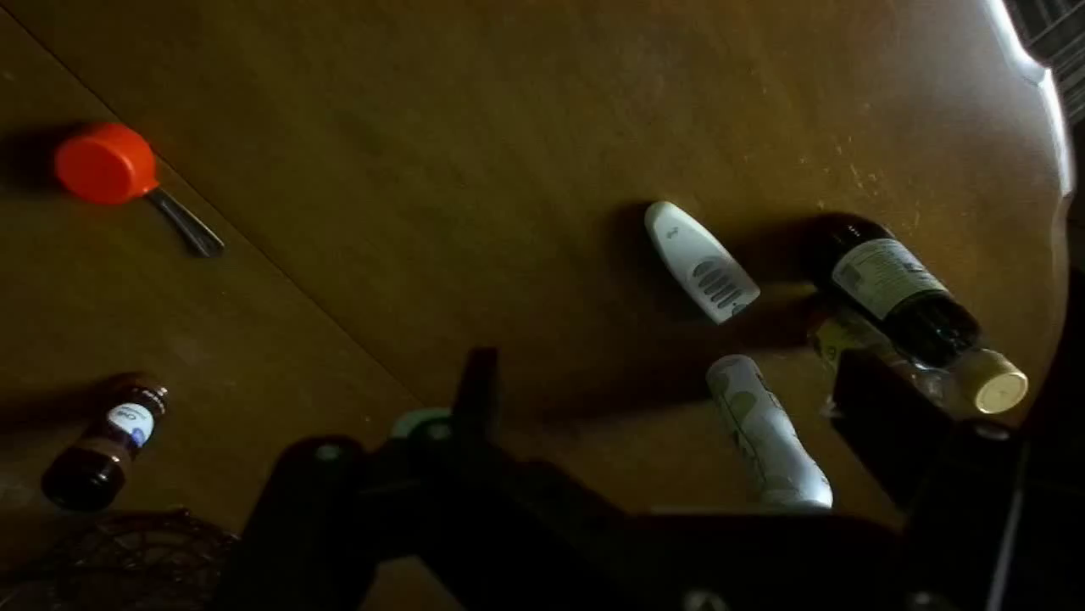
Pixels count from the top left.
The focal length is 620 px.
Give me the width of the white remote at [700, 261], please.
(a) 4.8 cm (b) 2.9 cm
(a)
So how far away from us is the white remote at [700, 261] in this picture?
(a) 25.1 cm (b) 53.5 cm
(b)
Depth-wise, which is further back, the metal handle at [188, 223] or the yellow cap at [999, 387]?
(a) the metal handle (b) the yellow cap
(a)
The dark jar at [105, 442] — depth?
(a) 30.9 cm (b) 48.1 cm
(b)
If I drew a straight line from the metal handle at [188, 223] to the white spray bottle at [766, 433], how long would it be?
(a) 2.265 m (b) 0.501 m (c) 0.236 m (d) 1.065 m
(b)
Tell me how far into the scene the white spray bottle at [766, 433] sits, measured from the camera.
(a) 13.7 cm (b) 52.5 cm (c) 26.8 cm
(b)
